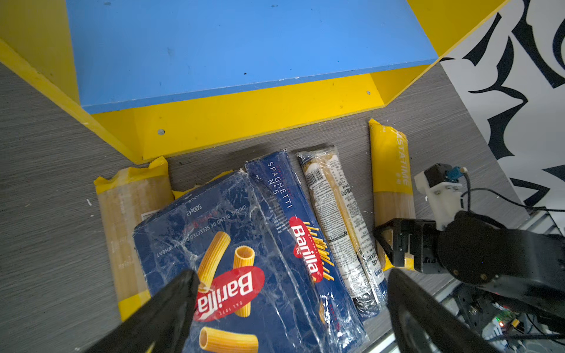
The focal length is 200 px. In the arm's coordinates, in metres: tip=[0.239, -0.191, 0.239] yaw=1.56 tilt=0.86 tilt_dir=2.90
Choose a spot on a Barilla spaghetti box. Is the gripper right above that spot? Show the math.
Barilla spaghetti box: pixel (269, 169)
Where the gripper would land: (257, 264)
Offset right in the image ~ 0.018 m
Offset up in the image ~ 0.115 m
Image right, in the arm's axes = (cos(yaw), sin(yaw)) = (cos(1.56), sin(1.56)) = (0.011, 1.000)
Image up, in the arm's axes = (-sin(yaw), cos(yaw)) = (-1.000, 0.011)
Move = offset right * image right + offset up * image up = 0.018 * (0.011, 1.000) + 0.115 * (-1.000, 0.011) = (-0.115, 0.019) m
New position = tip + move = (0.239, -0.191) + (-0.115, 0.019) = (0.124, -0.172) m
Distance to move = sqrt((-0.115)**2 + 0.019**2) = 0.117 m
Lined up (within 0.02 m)? 0.117 >= 0.02, so no
